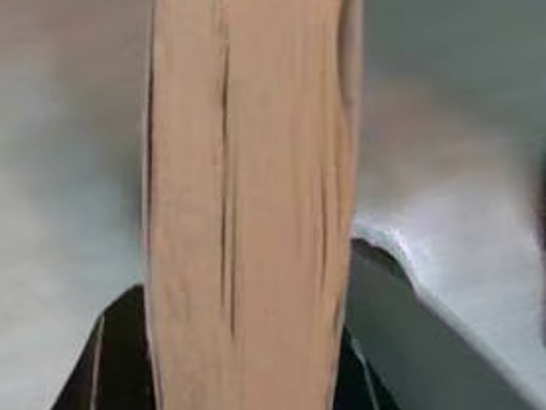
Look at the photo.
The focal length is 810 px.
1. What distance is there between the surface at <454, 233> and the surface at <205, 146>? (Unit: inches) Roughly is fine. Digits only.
23
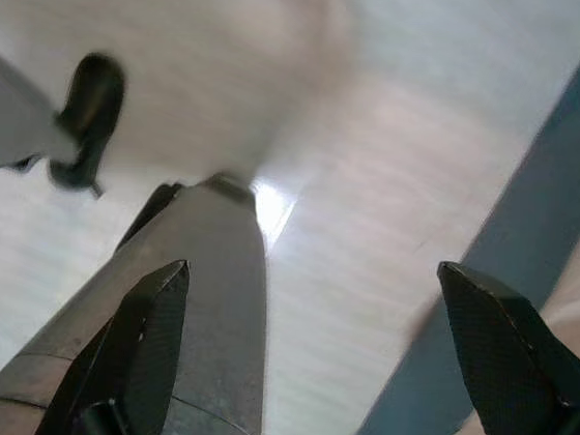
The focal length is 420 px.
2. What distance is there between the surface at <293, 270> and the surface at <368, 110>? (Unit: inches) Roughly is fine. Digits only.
10
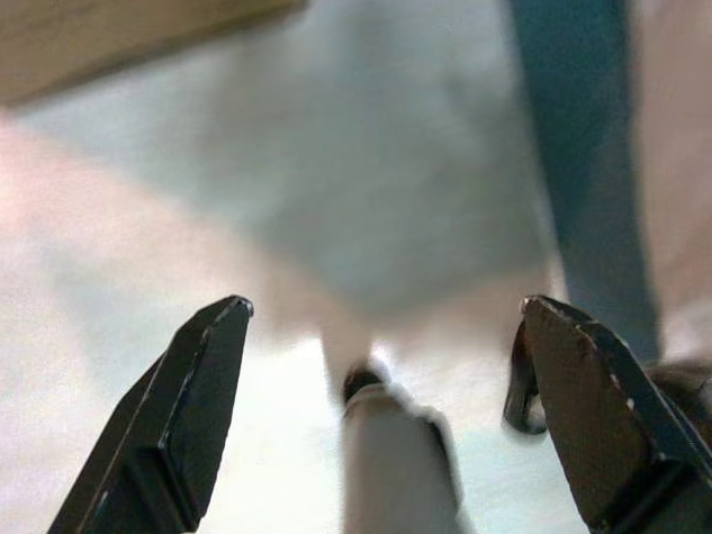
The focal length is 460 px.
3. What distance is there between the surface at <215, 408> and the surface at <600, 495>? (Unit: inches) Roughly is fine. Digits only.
3
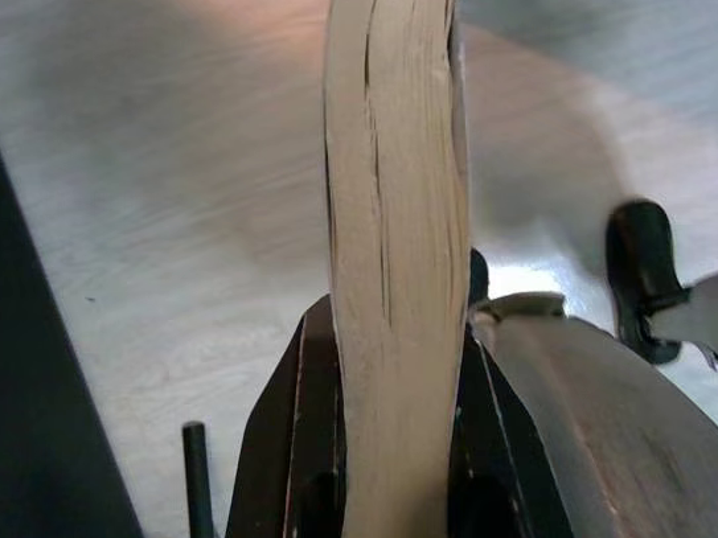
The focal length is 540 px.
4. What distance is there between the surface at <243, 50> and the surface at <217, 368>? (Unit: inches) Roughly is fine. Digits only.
15
